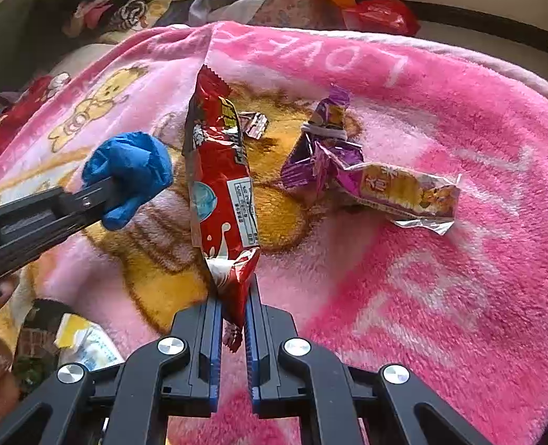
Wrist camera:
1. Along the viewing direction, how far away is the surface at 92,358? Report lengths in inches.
~5.1 inches
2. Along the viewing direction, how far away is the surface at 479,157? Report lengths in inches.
~6.3 inches
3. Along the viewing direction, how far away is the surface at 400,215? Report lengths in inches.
~6.0 inches
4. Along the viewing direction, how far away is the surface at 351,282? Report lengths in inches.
~5.8 inches
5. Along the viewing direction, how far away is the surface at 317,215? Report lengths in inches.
~6.9 inches
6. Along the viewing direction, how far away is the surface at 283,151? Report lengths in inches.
~8.3 inches
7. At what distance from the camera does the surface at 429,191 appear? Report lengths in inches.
~5.9 inches
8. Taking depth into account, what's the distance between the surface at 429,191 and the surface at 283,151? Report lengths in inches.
~4.0 inches
